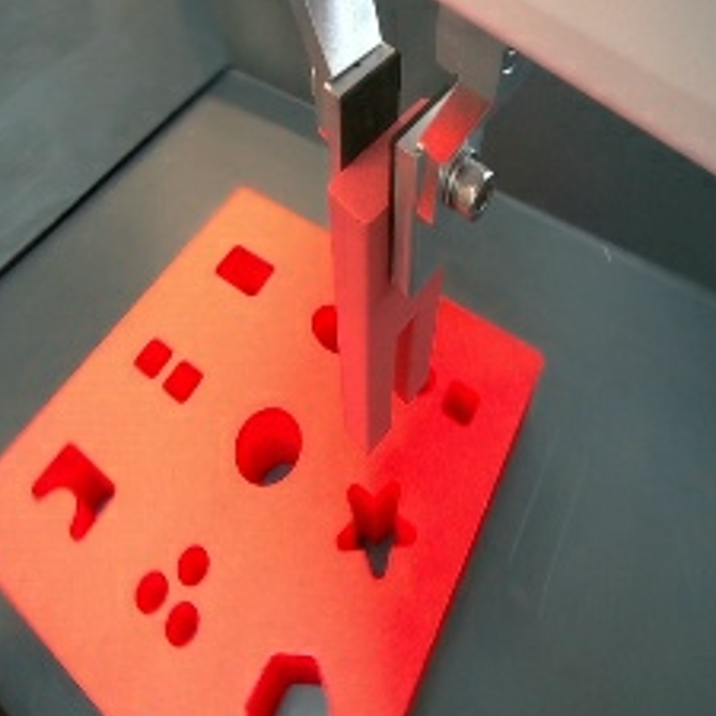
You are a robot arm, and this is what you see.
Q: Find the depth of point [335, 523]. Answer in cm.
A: 24.4 cm
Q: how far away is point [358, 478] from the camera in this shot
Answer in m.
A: 0.253 m
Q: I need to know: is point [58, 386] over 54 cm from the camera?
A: no
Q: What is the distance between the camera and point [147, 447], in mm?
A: 268 mm
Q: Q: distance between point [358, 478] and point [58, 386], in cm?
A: 23.3 cm
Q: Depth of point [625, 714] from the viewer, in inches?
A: 9.6 in
